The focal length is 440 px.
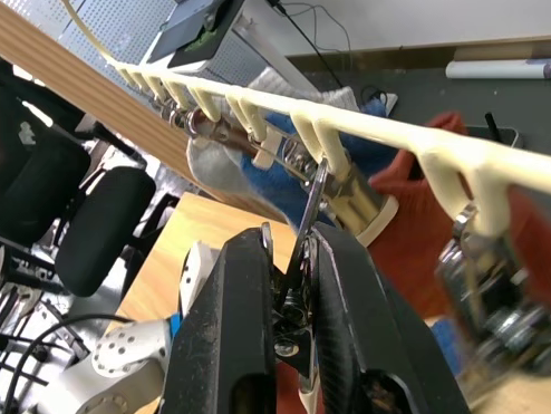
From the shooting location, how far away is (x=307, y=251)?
3.71 inches

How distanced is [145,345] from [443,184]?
0.31 meters

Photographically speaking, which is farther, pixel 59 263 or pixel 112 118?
pixel 59 263

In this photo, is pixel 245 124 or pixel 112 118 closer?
pixel 245 124

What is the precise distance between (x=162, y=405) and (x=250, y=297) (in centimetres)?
2.0

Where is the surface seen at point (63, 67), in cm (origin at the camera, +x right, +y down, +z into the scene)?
(-17.6, -11.6, 34.2)

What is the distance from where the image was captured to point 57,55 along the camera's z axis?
339 mm

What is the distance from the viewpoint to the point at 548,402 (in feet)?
0.94

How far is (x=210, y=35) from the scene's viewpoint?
987mm

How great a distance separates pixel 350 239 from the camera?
0.09m

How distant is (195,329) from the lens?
0.07 metres

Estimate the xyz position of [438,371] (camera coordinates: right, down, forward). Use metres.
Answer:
(0.024, 0.024, 0.065)

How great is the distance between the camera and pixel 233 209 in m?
0.59

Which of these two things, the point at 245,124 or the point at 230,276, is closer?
the point at 230,276

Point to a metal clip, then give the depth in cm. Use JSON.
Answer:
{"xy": [310, 201], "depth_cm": 10.5}

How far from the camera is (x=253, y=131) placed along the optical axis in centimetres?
14.5

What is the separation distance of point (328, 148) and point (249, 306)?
0.06m

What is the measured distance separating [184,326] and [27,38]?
34.7cm

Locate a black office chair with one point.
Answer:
(22,182)
